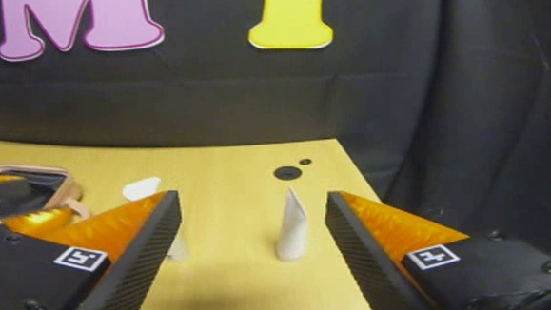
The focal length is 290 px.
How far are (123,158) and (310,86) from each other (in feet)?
1.470

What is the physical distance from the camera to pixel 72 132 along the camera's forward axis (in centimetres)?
54.0

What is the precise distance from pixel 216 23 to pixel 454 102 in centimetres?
56.6

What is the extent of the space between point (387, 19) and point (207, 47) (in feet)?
1.197

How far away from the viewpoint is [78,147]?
0.604m

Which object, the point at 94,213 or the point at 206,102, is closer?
the point at 94,213

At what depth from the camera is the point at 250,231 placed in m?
0.422

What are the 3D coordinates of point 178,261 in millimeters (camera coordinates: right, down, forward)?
(-125, 174, 353)

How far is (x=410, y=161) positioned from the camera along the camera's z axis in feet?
2.469

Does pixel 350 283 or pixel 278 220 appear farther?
pixel 278 220

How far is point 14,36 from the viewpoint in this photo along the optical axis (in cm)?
34.3

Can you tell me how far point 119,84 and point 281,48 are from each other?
32.2 centimetres

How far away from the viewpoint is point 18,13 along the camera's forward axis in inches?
12.30

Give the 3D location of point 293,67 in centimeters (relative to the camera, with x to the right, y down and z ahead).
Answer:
(3.7, -18.6, 52.8)

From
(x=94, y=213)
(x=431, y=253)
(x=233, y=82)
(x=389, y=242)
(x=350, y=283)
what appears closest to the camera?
(x=431, y=253)

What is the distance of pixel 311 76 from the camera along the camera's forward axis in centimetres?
54.8

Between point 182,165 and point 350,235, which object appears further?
point 182,165

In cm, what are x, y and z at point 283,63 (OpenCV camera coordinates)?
(1.6, -19.3, 51.8)

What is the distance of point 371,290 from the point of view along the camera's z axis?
9.1cm

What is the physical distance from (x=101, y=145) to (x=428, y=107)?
0.809m

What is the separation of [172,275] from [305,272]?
0.171 meters

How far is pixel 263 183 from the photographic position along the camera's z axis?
535 mm

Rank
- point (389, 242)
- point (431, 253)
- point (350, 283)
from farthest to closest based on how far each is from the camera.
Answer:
point (350, 283) > point (389, 242) > point (431, 253)
